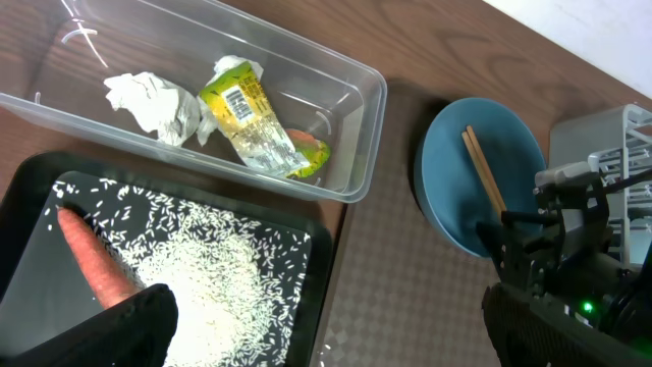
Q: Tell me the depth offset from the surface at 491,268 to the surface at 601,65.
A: about 150 mm
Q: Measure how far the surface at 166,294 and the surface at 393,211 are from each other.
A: about 340 mm
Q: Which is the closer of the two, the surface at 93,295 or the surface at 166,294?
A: the surface at 166,294
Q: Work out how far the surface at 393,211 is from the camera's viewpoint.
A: about 409 mm
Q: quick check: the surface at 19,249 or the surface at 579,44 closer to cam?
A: the surface at 19,249
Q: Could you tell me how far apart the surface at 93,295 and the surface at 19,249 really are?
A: about 70 mm
